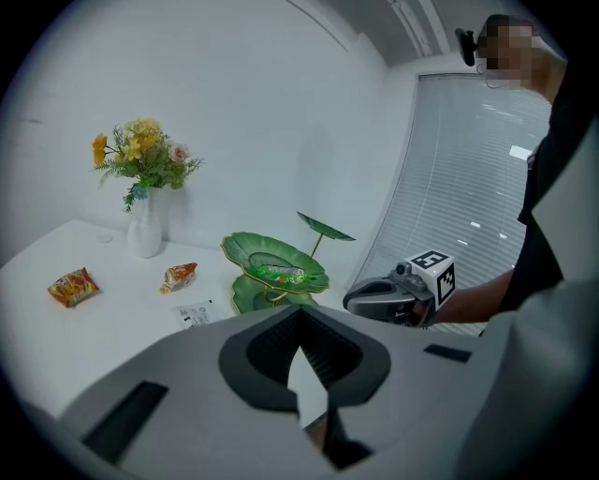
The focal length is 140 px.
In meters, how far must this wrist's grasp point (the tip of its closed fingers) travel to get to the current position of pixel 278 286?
0.087

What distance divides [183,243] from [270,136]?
534 millimetres

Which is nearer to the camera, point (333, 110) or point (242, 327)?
point (242, 327)

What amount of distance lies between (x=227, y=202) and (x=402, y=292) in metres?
0.588

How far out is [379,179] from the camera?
2.134 feet

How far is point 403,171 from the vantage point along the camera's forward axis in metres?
0.612

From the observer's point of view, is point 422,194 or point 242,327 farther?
point 422,194

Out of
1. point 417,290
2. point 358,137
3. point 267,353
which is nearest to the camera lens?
point 267,353

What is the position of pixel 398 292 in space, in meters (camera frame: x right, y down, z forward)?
(0.155, 0.085, 0.188)

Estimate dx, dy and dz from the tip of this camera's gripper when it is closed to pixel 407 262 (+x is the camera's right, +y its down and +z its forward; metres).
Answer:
(0.186, -0.009, 0.106)

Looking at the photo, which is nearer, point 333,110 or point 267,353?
point 267,353

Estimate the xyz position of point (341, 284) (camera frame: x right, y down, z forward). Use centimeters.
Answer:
(23.6, 26.4, 76.2)

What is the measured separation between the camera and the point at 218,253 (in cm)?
52.7

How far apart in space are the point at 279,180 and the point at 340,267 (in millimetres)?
533

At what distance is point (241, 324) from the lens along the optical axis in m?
0.067

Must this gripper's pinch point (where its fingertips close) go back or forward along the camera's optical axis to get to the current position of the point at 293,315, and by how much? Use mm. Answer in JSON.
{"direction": "back", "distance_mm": 20}

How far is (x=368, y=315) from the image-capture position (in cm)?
17.2

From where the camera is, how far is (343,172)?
58.8 cm

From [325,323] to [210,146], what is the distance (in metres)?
0.592

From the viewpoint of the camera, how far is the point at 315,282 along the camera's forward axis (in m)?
0.227

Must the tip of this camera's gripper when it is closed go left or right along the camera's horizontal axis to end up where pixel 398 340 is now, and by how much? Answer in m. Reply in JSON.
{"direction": "right", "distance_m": 0.037}

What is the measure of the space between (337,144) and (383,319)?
0.642 m

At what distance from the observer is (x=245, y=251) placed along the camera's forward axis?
0.251 metres

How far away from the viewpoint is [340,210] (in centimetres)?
64.5

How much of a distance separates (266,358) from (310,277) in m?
0.179

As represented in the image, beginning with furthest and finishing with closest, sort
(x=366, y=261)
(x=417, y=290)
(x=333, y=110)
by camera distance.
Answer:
(x=366, y=261), (x=333, y=110), (x=417, y=290)

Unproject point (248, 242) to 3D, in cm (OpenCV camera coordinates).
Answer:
(-10.5, 0.9, 28.1)
